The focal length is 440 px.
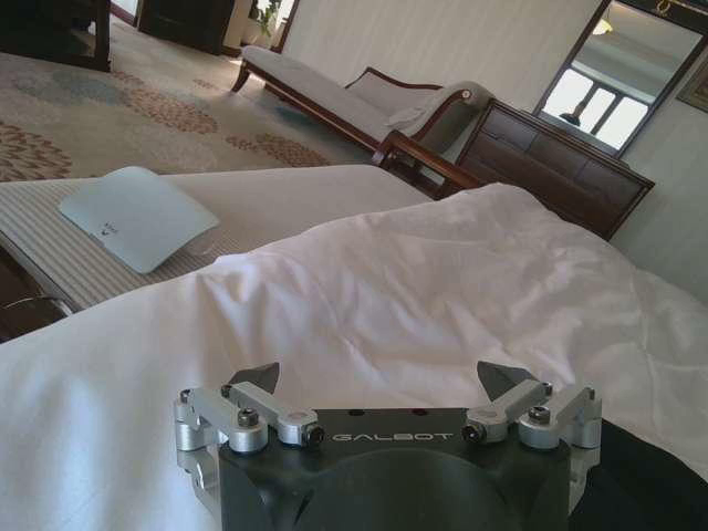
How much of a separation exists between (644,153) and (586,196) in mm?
613

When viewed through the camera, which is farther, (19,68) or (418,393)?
(19,68)

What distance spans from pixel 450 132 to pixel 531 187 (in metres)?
0.656

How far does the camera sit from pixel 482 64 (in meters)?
3.188

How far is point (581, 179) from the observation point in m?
2.686

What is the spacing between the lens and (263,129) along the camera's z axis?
2909 millimetres

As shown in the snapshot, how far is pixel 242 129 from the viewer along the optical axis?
8.944 feet

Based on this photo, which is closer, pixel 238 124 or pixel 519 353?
pixel 519 353

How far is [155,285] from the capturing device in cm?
32.1

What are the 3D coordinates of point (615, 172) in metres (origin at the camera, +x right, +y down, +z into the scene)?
(1.554, -0.587, 2.593)

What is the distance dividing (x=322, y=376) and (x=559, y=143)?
2815mm

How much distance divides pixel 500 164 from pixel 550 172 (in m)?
0.312

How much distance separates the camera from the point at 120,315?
0.274 meters

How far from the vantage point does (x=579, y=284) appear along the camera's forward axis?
871mm

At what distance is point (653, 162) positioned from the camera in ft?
9.411

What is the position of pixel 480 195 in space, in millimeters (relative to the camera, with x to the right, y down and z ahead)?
(340, -204, 1184)

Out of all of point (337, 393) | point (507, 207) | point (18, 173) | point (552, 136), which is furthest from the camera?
point (552, 136)

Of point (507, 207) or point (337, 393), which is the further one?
point (507, 207)

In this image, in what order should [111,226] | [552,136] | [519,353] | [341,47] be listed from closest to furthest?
[519,353] < [111,226] < [552,136] < [341,47]

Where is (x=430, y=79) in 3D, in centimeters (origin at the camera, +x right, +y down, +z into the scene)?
(58.5, -148.0, 337.1)

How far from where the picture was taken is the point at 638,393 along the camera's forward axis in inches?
22.23

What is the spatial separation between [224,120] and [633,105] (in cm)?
263.2

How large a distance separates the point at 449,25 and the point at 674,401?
3310 millimetres
